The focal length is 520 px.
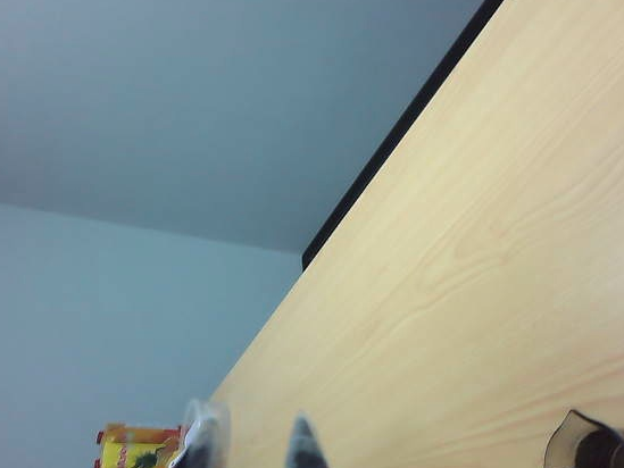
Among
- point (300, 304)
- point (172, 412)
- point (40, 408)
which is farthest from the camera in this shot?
point (172, 412)

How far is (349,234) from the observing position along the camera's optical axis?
2.383 feet

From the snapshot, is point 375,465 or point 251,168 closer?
point 375,465

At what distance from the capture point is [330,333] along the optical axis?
72.8cm

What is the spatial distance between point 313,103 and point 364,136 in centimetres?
28.7

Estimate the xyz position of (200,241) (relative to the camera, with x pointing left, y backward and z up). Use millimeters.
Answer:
(559, -2585, -37)

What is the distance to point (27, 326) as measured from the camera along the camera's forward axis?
1.991 metres

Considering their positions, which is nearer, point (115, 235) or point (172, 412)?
point (172, 412)

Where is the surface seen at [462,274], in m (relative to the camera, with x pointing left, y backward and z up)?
(-0.139, -0.482, -0.037)

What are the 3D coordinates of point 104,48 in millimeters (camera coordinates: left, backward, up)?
(692, -1713, 619)

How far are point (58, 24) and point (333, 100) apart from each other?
37.87 inches

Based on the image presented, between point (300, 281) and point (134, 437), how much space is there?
0.642 meters

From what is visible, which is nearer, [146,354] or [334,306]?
[334,306]

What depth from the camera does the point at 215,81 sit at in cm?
184.8

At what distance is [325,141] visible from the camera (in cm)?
213.8

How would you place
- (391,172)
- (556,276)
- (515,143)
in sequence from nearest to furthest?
(556,276), (515,143), (391,172)

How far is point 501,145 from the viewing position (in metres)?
0.462

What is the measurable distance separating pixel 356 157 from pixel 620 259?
6.331 ft

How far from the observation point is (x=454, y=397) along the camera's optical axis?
462 millimetres

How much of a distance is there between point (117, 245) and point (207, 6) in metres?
1.217

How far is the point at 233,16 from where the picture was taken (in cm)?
165.7

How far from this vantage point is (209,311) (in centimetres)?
236.0

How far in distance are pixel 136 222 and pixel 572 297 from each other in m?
2.294
